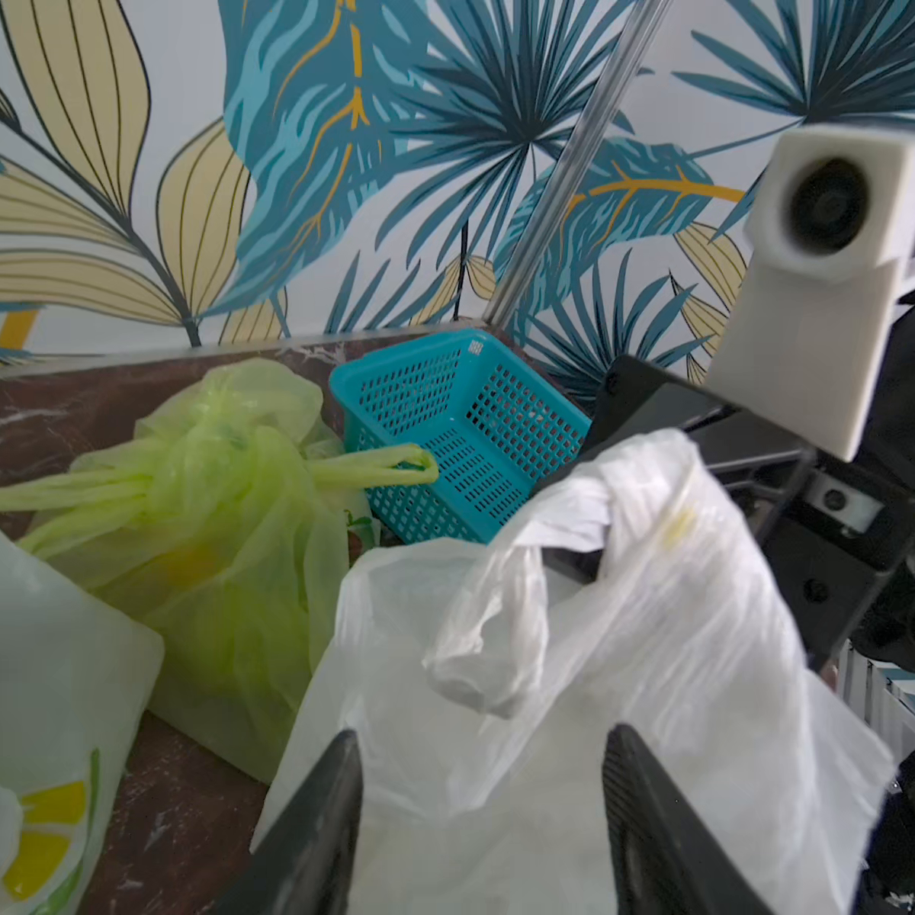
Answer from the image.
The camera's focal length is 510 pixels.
Prompt: How much left-right adjustment before the fingers are lined up with the green bag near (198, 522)? Tell me briefly.
Response: 15.5 centimeters to the left.

Prompt: how far forward must the claw go to be level with the green bag
Tell me briefly.
Response: Still 17.0 centimeters.

